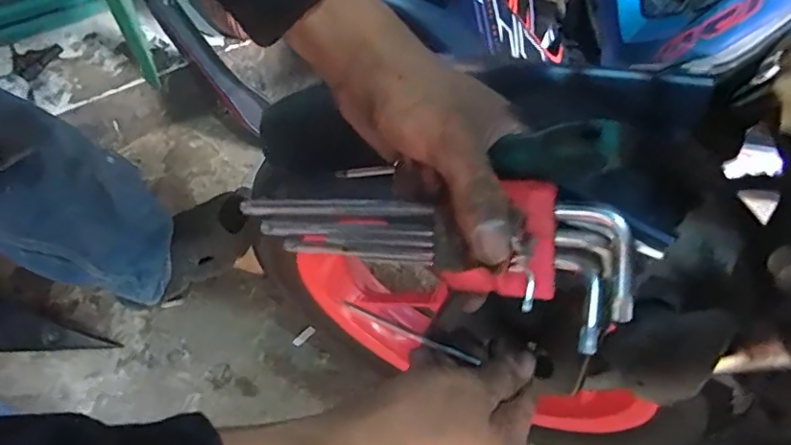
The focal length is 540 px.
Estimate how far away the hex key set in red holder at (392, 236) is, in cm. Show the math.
Edge pixels: (244, 212), (632, 238)
True span ≈ 19.6 cm
Apparent span = √((632 - 244)² + (238 - 212)²) = 389 px
Distance from the camera = focal length · true span / apparent span = 540 · 19.6 / 389 = 27.2 cm
